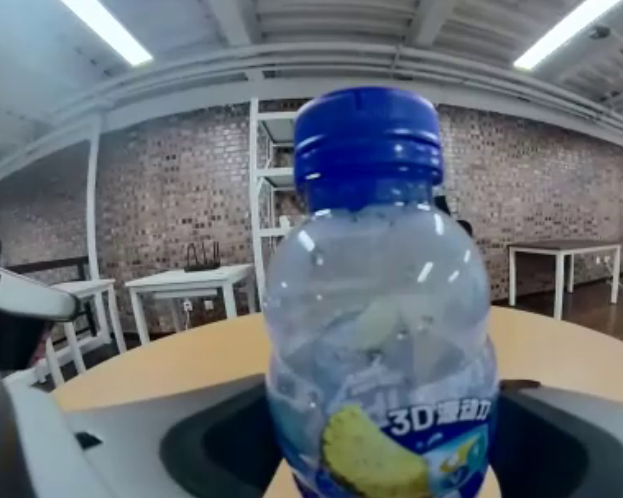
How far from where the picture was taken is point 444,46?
6.135 ft

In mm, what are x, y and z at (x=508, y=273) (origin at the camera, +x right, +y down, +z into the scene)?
(2152, 269, 2175)

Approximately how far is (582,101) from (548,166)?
36.55 inches

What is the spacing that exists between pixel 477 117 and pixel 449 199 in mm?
1043

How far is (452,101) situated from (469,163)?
0.695 meters

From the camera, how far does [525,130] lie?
2.077m

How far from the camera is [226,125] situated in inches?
91.33

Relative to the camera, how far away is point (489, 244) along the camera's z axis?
2.187m

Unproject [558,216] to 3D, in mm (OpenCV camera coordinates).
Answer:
(2959, -457, 2078)

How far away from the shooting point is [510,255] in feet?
6.931

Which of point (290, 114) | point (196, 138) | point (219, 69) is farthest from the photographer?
point (196, 138)

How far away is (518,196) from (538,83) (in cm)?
127.2

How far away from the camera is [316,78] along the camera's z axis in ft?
7.233

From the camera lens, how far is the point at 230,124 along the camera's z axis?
2.316 meters

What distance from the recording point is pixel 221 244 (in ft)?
7.777

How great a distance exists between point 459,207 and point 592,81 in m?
2.628

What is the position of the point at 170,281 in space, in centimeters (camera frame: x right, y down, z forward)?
(-90.7, 19.8, 158.2)

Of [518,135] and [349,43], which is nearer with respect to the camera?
[349,43]

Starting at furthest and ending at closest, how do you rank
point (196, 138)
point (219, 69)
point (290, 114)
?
point (196, 138)
point (219, 69)
point (290, 114)

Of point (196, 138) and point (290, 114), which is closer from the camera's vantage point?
point (290, 114)

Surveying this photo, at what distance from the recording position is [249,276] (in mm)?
2058

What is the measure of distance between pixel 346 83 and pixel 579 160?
322.2cm

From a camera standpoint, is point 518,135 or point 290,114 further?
point 518,135
